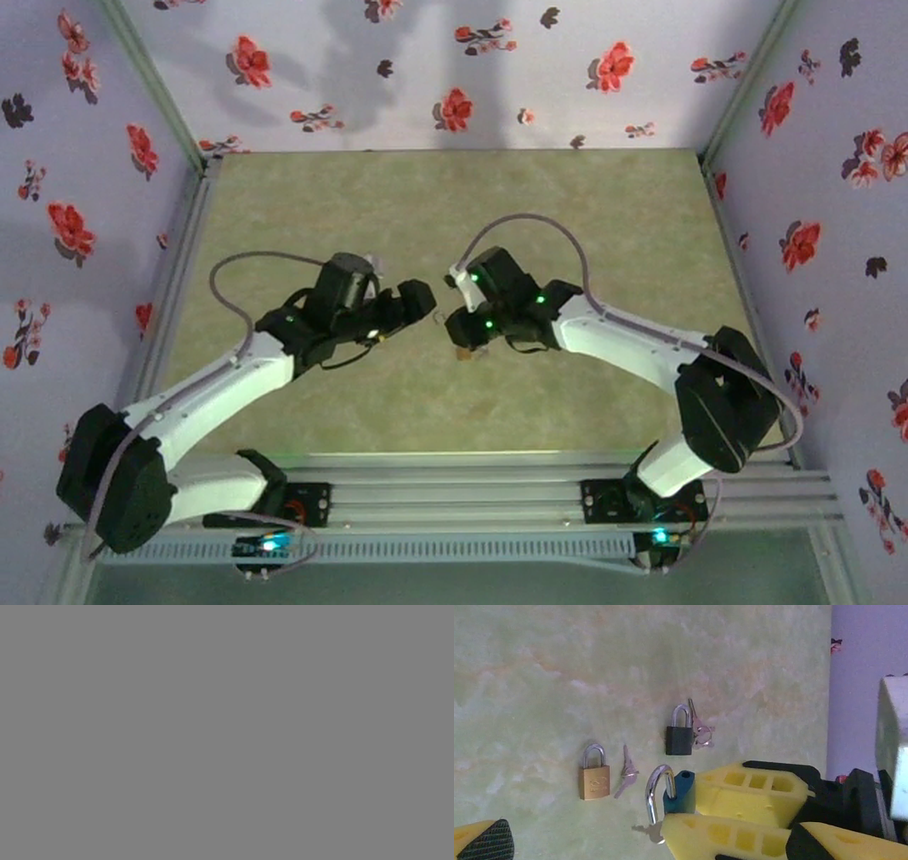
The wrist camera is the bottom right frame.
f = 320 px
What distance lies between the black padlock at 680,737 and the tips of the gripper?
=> That's about 22.4 centimetres.
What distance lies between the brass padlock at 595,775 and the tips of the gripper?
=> That's about 16.2 centimetres.
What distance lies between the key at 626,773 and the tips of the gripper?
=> That's about 18.8 centimetres.
